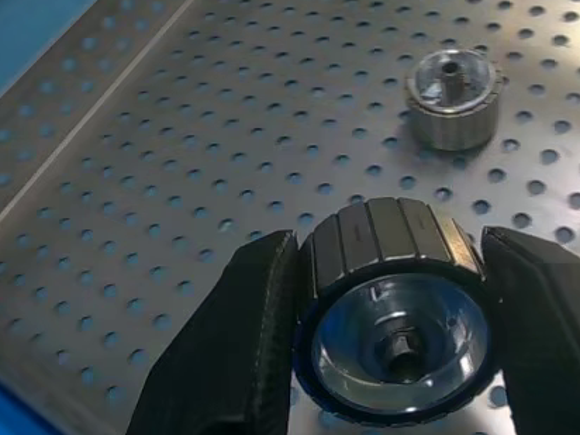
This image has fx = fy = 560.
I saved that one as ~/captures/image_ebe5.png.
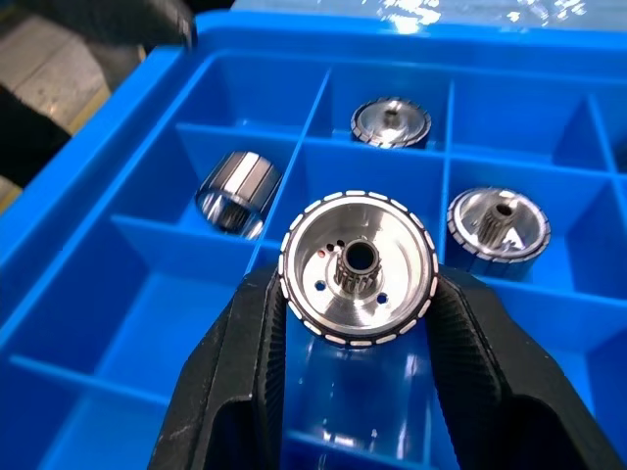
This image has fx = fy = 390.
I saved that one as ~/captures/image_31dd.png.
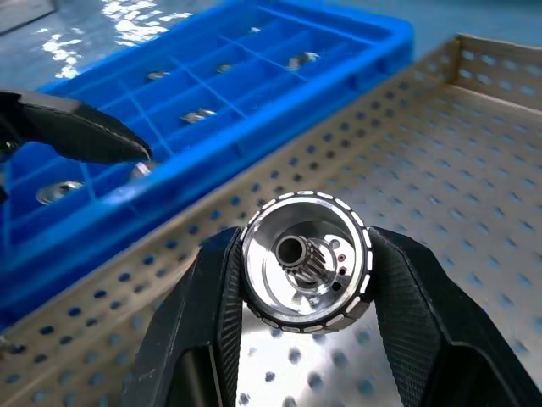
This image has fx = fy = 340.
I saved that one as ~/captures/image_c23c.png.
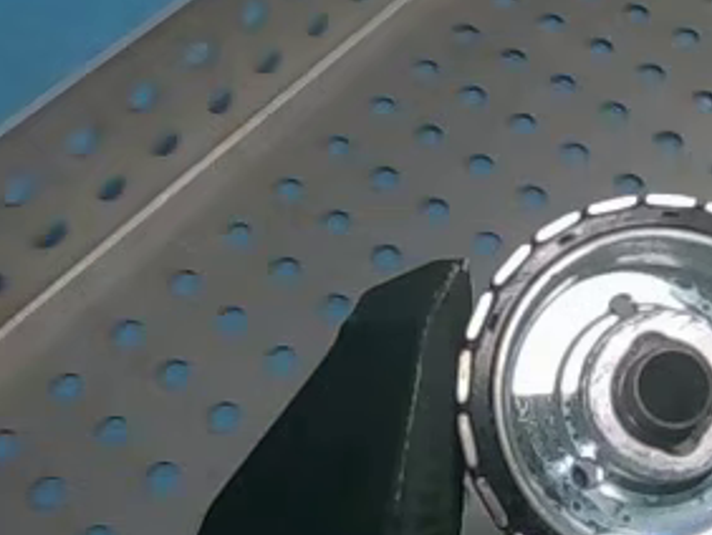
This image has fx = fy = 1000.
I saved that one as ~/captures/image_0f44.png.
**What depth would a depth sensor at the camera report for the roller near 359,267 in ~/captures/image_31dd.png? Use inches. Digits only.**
3.7

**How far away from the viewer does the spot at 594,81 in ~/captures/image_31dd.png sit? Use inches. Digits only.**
5.9

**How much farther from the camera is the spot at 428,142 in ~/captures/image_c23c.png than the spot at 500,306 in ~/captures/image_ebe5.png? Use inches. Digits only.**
5.5

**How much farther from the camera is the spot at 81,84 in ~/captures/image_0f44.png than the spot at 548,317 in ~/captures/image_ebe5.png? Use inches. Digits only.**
4.8

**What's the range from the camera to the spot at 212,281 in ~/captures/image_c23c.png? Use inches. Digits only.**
2.8

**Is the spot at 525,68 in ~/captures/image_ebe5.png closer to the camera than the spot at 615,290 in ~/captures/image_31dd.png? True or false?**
False

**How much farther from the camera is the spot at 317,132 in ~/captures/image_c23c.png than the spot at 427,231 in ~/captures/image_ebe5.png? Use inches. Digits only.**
4.8

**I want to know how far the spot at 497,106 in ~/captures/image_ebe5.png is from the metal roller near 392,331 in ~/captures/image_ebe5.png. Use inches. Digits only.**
5.6

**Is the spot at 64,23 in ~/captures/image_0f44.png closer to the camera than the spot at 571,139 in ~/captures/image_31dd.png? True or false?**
False

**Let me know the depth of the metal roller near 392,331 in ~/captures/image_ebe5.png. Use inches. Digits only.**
3.7

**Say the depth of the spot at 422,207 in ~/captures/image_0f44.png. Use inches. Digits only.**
8.2

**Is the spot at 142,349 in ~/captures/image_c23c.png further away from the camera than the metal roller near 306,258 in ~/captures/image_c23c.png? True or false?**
False

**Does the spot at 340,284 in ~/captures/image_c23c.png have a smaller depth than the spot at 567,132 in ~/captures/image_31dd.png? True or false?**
True

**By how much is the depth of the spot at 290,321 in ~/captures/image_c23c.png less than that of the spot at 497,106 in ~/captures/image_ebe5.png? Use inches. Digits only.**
4.9

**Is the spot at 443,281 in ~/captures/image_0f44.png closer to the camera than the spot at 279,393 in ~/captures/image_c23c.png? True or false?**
True

